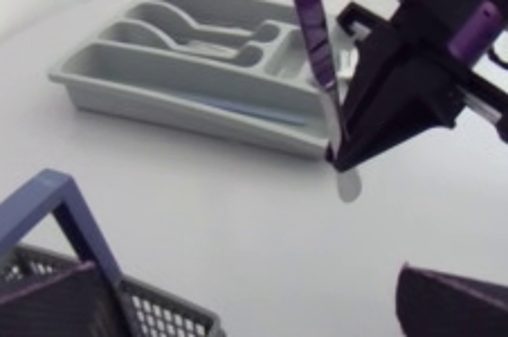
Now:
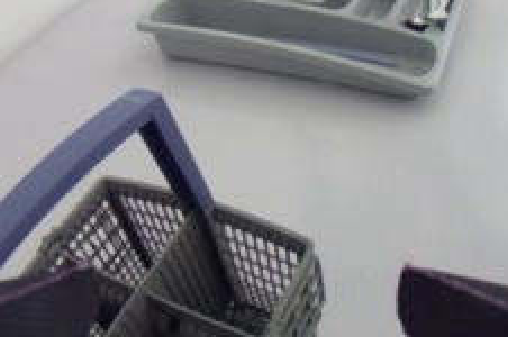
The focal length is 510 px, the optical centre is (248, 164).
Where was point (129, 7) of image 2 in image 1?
[42, 54]
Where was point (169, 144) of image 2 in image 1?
[78, 220]
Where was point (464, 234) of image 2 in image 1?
[368, 295]
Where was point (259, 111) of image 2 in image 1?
[167, 168]
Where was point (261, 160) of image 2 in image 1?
[168, 220]
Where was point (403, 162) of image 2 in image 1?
[308, 224]
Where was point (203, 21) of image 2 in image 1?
[114, 74]
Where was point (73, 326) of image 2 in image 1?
on the gripper
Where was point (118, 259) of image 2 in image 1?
hidden
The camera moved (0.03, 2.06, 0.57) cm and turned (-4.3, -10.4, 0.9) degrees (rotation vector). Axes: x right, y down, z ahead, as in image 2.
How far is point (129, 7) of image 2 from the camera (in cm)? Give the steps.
Same point in image 1: (42, 54)
Lens distortion: too large to triangulate
Depth ~ 75.9 cm
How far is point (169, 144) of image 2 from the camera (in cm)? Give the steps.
Same point in image 1: (78, 220)
Lens distortion: too large to triangulate
Depth ~ 24.2 cm
